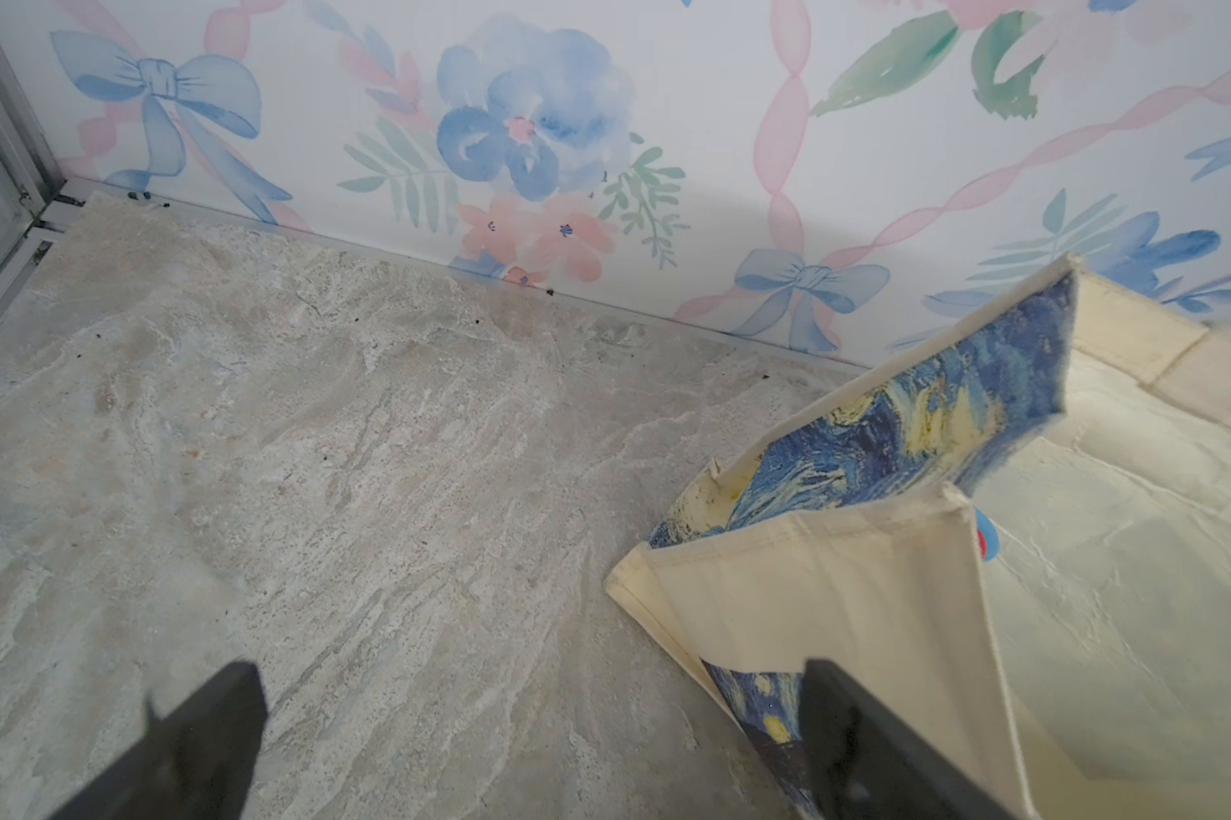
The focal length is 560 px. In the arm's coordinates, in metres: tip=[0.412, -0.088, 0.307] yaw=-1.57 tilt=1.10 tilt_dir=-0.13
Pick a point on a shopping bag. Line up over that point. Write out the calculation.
Shopping bag: at (830, 572)
Where the gripper would land: (402, 757)
Error right in the image ≈ 0.146 m
Error up in the image ≈ 0.052 m
Image right, in the arm's axes = (cos(yaw), sin(yaw)) = (cos(-1.57), sin(-1.57)) = (0.001, -1.000)
Image up, in the arm's axes = (-sin(yaw), cos(yaw)) = (1.000, 0.001)
Move = error right · image right + error up · image up = 0.146 · (0.001, -1.000) + 0.052 · (1.000, 0.001) = (0.052, -0.146) m
Target = tip + move = (0.412, -0.088) + (0.052, -0.146) = (0.464, -0.234) m
Length of the move = √(0.052² + (-0.146)²) = 0.155 m
Lined up already (within 0.02 m)? 0.155 ≥ 0.02, so no
